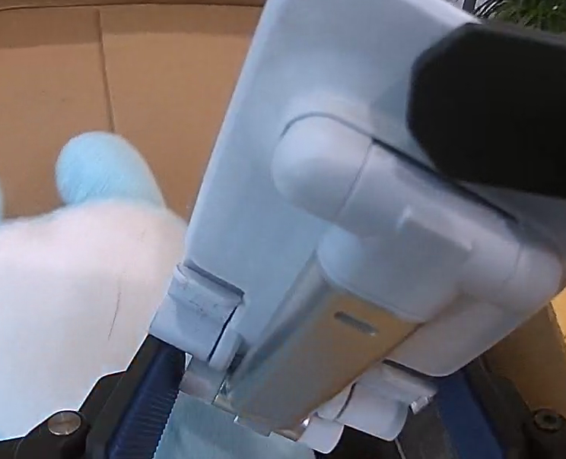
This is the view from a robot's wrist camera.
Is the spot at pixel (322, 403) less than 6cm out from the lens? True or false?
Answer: False
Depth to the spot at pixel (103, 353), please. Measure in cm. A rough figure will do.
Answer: About 14cm
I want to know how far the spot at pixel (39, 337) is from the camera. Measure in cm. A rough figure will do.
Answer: About 13cm
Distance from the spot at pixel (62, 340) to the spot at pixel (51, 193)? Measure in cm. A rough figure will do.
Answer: About 12cm
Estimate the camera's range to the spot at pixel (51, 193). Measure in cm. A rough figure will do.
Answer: About 22cm
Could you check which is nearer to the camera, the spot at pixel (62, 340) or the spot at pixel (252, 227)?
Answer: The spot at pixel (252, 227)
